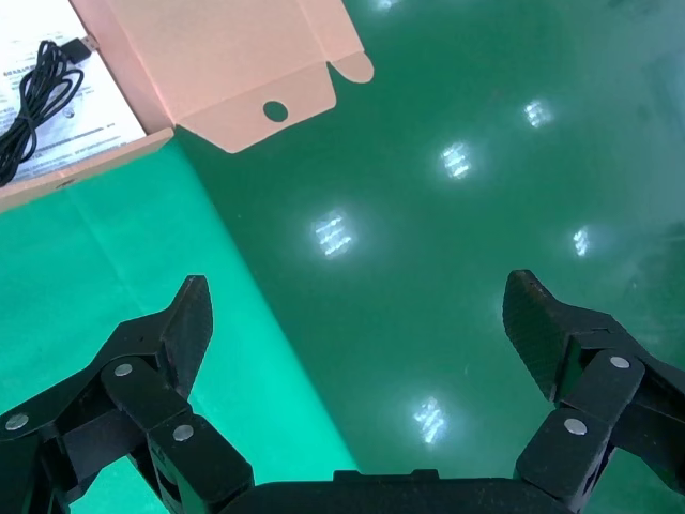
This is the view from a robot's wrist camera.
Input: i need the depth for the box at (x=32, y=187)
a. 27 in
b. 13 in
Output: b
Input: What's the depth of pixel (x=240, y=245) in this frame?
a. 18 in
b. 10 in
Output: a
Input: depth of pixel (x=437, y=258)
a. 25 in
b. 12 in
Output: a
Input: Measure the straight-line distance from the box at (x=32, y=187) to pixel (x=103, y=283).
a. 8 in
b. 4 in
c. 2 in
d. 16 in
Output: b
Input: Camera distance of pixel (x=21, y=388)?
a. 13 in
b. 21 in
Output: a
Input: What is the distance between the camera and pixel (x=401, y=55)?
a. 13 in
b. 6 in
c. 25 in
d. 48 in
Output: c
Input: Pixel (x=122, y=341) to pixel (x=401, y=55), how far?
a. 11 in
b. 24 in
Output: b
